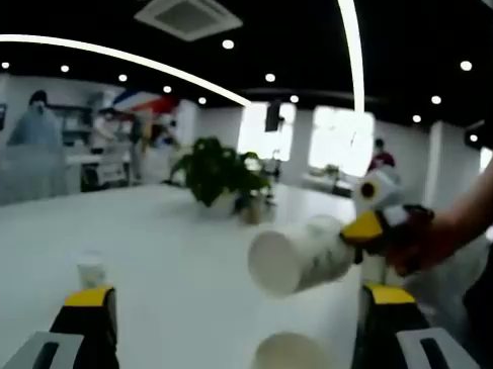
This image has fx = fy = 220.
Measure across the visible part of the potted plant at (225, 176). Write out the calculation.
Real span ≈ 30.1 cm
Edges: (193, 147), (250, 199)
Apparent span = √((250 - 193)² + (199 - 147)²) = 77 px
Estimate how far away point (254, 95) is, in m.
5.517
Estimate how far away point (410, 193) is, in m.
3.741
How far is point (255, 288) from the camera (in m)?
0.427
